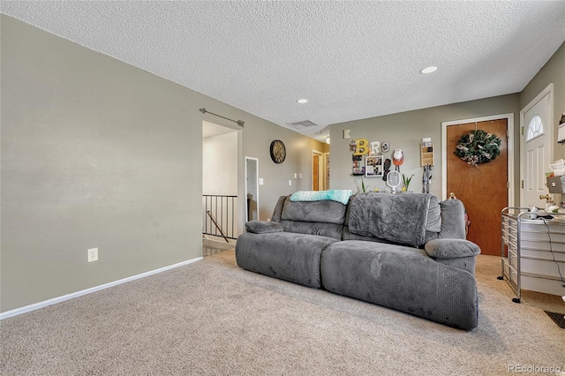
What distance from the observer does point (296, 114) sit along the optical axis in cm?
437

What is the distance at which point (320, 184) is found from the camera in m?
7.01

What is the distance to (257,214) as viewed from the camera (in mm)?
4570

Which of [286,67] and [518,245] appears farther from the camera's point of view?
[286,67]

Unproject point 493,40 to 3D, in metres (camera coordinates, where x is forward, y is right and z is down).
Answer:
(2.16, 1.90, -1.34)

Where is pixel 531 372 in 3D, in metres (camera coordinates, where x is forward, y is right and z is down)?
(1.23, 1.28, 0.95)

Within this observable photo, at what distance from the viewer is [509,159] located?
345cm

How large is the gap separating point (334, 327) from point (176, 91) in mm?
3146

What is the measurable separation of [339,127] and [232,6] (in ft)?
11.7

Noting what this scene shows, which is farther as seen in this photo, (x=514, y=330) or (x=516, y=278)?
(x=516, y=278)

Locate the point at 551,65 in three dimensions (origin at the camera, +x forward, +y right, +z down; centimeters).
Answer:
(244, 274, -125)

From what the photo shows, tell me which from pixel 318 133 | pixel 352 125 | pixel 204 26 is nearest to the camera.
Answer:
pixel 204 26

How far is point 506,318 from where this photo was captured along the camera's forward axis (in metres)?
1.78

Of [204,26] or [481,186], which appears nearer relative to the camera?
[204,26]

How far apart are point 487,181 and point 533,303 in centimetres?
216

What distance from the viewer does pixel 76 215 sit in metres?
2.21

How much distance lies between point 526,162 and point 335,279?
313 cm

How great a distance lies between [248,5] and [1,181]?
2.31m

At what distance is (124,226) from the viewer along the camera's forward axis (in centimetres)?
256

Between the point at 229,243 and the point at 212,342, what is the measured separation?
124 inches

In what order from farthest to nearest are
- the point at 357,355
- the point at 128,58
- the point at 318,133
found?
the point at 318,133
the point at 128,58
the point at 357,355

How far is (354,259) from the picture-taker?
205 centimetres

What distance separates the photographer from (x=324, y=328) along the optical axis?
1647mm
